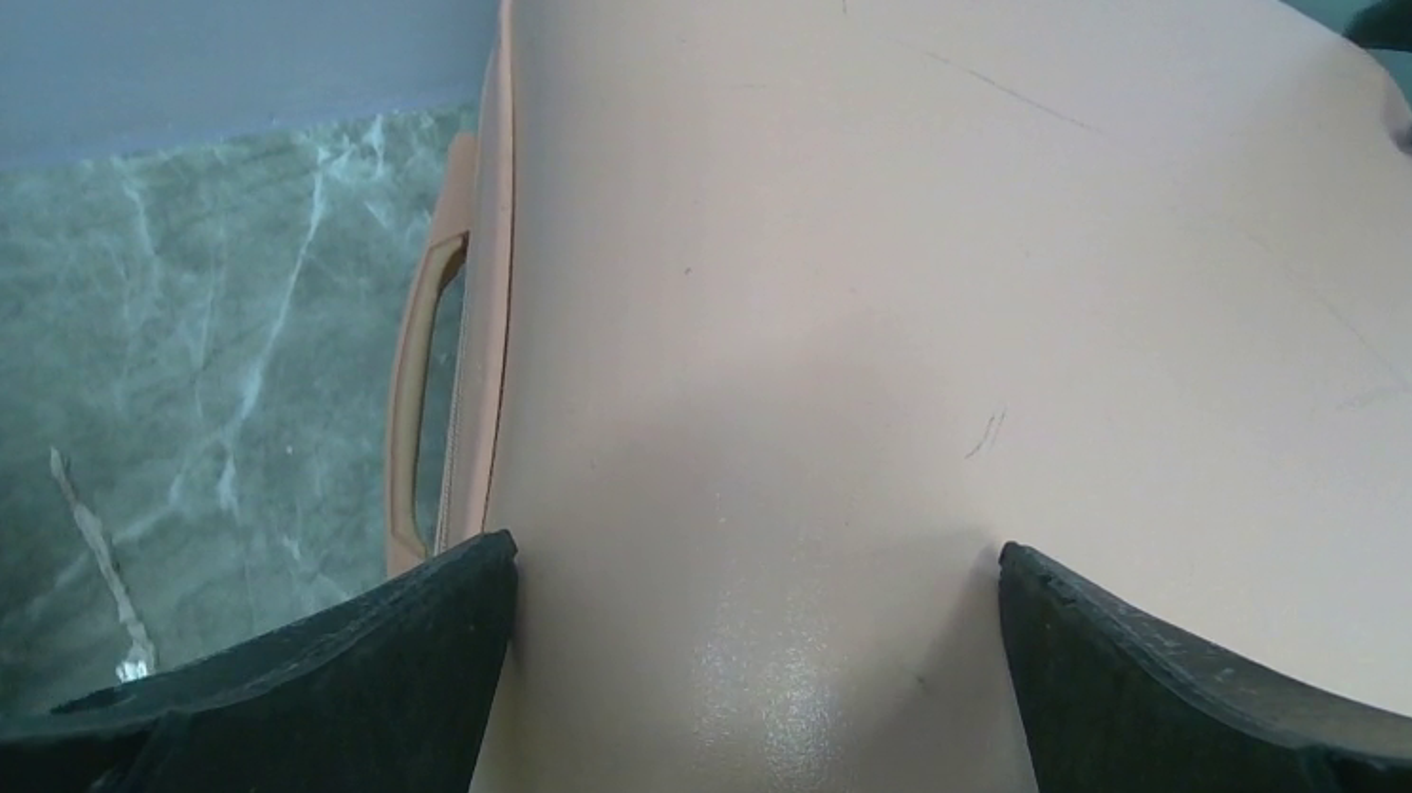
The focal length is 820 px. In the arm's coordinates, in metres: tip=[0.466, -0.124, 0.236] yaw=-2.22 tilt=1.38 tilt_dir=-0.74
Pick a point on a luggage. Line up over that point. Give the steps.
Luggage: pixel (955, 276)
Where the gripper would land: (761, 556)
Offset right in the picture: about 0.038 m
Offset up in the picture: about 0.067 m
Picture right, in the arm's axes = (cos(yaw), sin(yaw)) = (cos(-2.22), sin(-2.22)) = (-0.605, -0.797)
Picture up, in the arm's axes = (-sin(yaw), cos(yaw)) = (0.797, -0.605)
Move = offset right * picture right + offset up * picture up = 0.038 * (-0.605, -0.797) + 0.067 * (0.797, -0.605) = (0.030, -0.071) m
Goal = tip + move = (0.466, -0.124) + (0.030, -0.071) = (0.496, -0.195) m
Length of the move = sqrt(0.030^2 + (-0.071)^2) = 0.077 m
Lined up before moving (within 0.02 m)? 0.077 >= 0.02, so no
